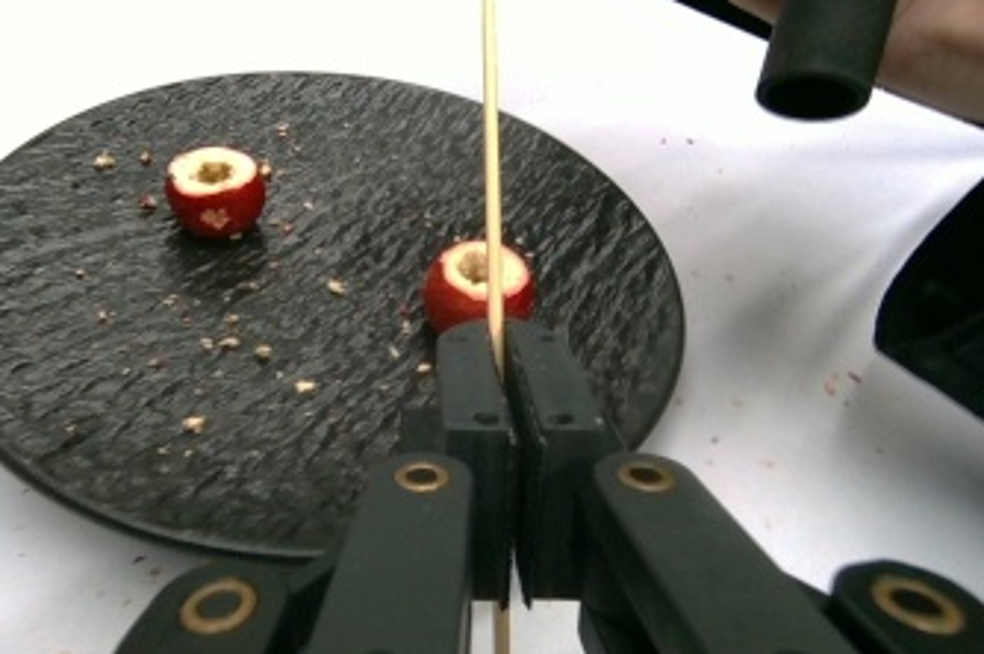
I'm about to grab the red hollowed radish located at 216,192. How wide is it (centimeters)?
Just about 2.8 cm.
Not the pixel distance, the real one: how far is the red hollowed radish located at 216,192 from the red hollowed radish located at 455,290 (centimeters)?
About 7.8 cm.
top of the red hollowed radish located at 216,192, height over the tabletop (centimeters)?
It reaches 2.8 cm.
